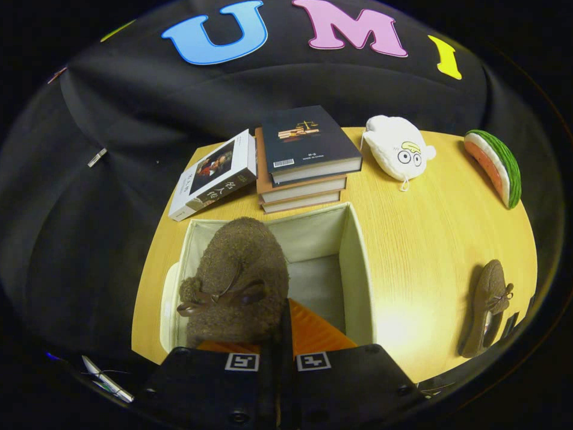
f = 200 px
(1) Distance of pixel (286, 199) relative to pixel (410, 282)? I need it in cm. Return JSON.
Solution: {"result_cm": 29.9}
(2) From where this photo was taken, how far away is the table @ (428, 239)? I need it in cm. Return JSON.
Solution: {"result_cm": 32.0}
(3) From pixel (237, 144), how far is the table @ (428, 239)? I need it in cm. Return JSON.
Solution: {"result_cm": 48.6}
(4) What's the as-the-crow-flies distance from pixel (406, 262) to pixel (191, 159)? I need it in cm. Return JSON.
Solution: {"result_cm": 74.3}
